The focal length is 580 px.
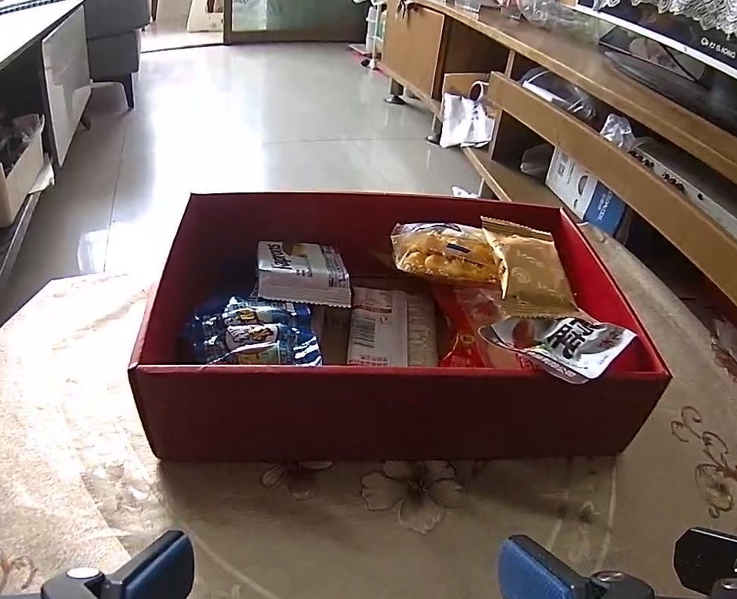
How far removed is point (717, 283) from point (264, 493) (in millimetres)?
536

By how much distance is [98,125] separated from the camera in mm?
1483

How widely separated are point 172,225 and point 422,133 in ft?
2.676

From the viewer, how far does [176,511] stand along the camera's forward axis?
0.263m

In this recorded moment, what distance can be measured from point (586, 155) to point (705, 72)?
415 millimetres

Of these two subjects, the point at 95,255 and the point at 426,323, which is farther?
the point at 95,255

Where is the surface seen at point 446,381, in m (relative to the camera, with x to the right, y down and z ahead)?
(0.037, 0.038, 0.265)

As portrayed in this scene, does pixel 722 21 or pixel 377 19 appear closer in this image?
pixel 722 21

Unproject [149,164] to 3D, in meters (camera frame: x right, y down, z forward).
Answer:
(-0.507, -0.335, 1.262)

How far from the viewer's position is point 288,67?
2.106 meters

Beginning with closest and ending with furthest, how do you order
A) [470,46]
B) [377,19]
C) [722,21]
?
[722,21]
[470,46]
[377,19]

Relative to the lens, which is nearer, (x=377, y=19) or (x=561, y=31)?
(x=561, y=31)

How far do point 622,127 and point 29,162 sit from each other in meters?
0.915

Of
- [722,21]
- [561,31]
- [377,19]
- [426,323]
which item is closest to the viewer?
[426,323]

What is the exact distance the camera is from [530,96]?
2.919 feet

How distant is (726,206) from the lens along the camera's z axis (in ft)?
1.899

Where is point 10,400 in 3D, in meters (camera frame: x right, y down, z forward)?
(-0.225, 0.055, 0.306)

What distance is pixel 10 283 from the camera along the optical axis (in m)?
0.844

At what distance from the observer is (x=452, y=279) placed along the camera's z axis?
0.351m

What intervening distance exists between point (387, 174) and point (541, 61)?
21.17 inches

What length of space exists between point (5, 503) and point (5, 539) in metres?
0.023

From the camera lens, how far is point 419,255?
1.150ft

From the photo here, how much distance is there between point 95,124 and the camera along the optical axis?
4.893ft
